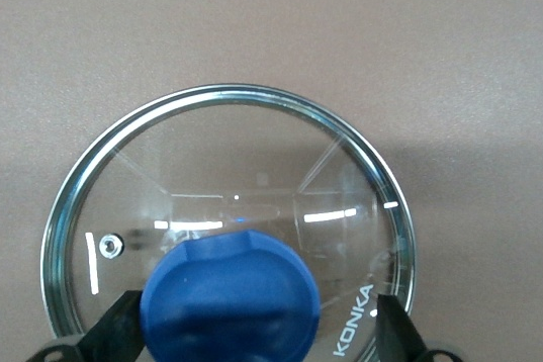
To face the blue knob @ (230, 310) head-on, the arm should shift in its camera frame up.
